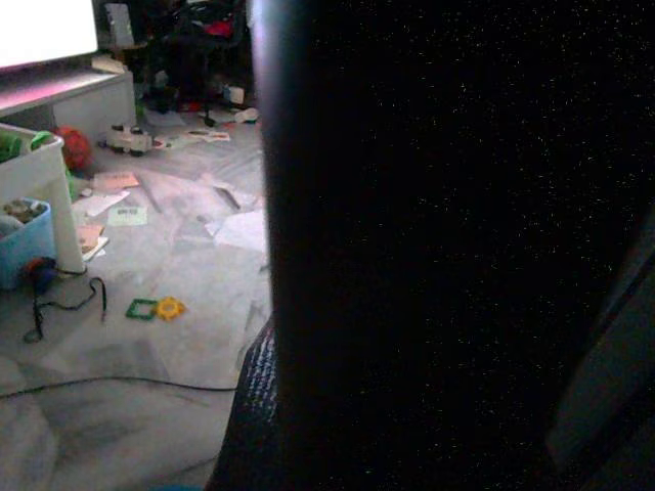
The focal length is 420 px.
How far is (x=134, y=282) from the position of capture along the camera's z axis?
3.738 feet

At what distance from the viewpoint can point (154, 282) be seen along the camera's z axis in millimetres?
1152

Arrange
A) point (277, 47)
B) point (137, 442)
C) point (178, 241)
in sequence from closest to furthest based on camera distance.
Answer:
point (277, 47)
point (137, 442)
point (178, 241)

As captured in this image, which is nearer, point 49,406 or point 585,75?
point 585,75

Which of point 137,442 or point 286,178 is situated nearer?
point 286,178

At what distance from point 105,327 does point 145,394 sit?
22.4 cm

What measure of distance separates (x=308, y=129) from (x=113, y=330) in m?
1.100

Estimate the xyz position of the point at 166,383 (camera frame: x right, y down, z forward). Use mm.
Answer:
(-352, 310, 904)

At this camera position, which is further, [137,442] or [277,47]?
[137,442]

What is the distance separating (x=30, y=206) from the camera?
1099 millimetres

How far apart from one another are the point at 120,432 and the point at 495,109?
0.957 meters

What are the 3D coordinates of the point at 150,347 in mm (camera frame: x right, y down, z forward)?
(-415, 250, 974)

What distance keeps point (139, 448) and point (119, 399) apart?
120 mm

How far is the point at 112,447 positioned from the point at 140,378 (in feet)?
0.481

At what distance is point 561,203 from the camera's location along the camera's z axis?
0.154 feet

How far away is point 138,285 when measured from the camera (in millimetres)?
1134

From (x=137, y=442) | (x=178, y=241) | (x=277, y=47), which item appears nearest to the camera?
(x=277, y=47)

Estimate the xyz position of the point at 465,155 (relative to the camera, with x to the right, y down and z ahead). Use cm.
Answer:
(1.5, -0.9, 4.6)

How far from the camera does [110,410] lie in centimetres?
83.8

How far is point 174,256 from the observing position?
4.144 feet

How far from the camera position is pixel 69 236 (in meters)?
1.065

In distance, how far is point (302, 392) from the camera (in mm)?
56

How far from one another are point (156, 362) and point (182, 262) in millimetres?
375
